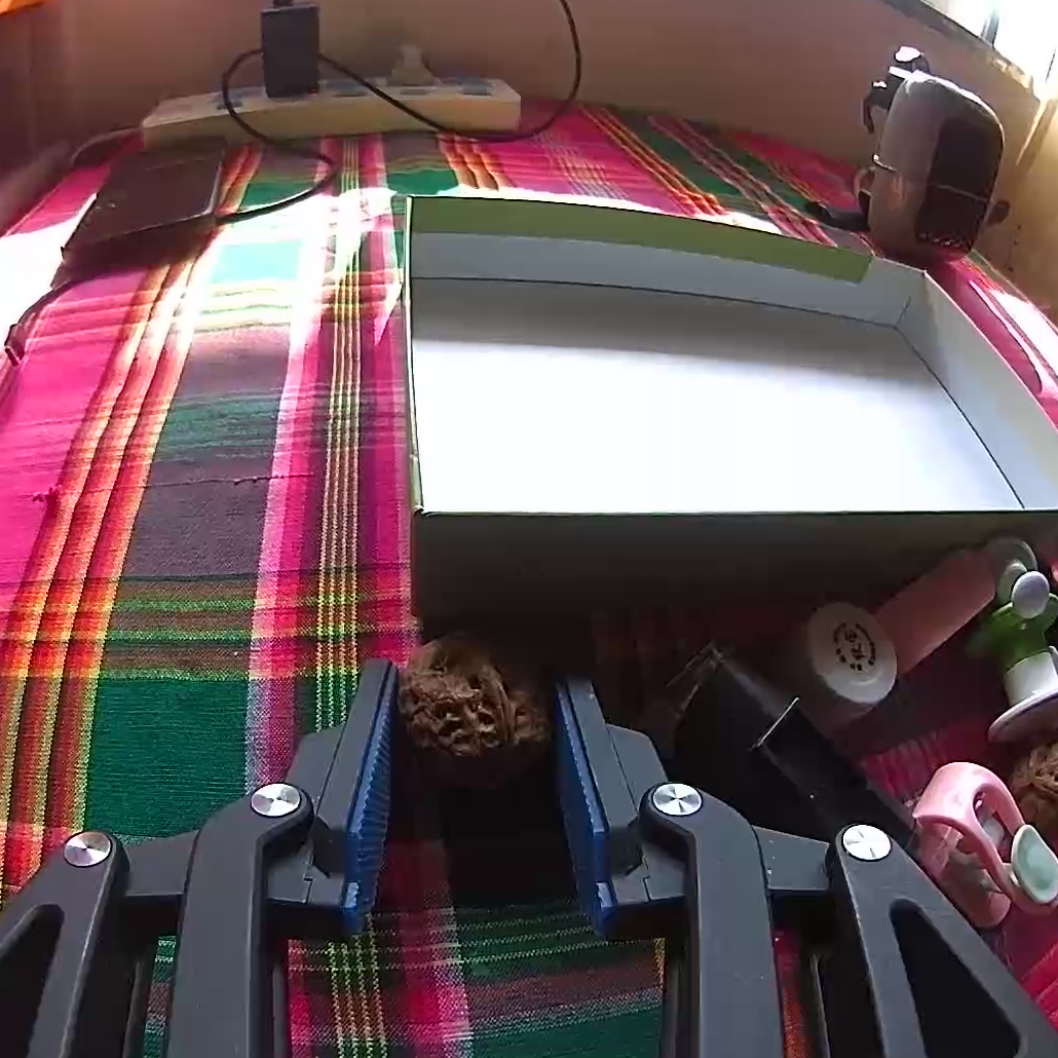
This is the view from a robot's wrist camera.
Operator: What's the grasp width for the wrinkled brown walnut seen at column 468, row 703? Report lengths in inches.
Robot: Something like 1.0 inches.
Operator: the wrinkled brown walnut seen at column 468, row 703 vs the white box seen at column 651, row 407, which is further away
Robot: The white box is the farther one.
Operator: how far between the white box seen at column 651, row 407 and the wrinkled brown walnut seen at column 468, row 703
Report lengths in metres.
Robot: It comes to 0.122 metres.
